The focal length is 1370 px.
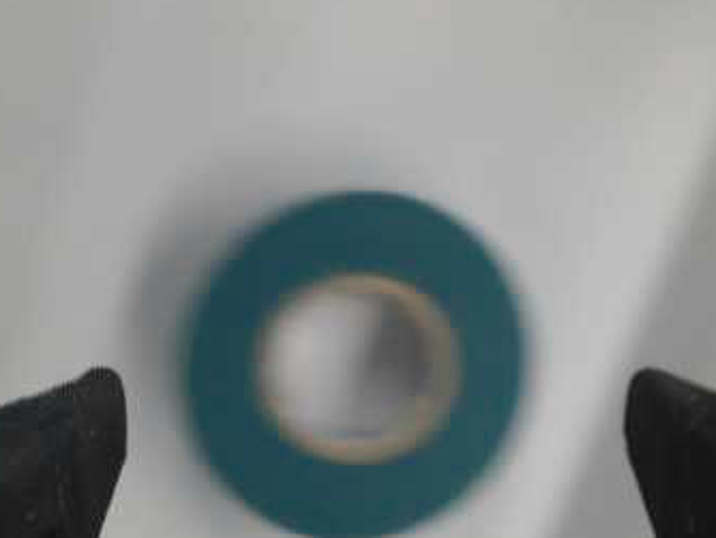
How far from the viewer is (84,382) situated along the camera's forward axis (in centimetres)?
15.3

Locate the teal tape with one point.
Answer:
(354,365)

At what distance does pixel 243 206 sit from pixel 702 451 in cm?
17.1

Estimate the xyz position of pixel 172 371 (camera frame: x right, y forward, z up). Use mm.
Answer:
(-40, 296, -22)

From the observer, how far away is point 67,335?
29.5 centimetres

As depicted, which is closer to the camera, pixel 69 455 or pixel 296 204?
pixel 69 455

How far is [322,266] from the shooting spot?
0.897 feet

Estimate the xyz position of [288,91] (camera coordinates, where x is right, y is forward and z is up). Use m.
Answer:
(-0.015, 0.294, 0.038)

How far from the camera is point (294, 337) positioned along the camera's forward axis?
0.946 feet

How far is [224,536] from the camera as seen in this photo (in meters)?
0.296

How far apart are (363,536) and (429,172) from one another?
0.259 ft

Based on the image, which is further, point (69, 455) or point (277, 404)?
point (277, 404)

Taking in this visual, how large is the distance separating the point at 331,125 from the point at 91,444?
156 millimetres

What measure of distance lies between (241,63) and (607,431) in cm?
11.2

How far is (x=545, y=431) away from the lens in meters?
0.296

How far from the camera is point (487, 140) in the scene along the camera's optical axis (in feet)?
0.965

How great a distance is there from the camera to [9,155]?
0.295 meters
